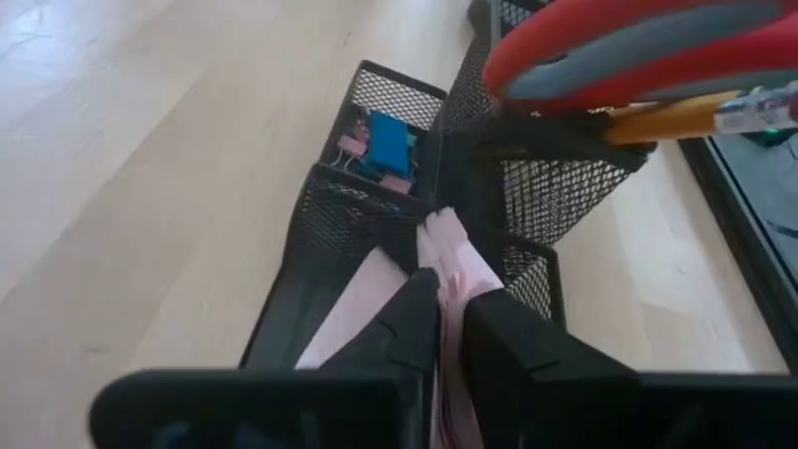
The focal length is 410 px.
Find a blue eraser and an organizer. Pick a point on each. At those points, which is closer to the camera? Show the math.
Blue eraser: at (387, 156), depth ≈ 21.4 cm
Organizer: at (353, 217), depth ≈ 16.6 cm
Depths: 16.6 < 21.4
Closer: organizer
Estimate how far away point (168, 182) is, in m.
0.183
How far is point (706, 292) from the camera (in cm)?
25.2
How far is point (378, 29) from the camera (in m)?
0.332
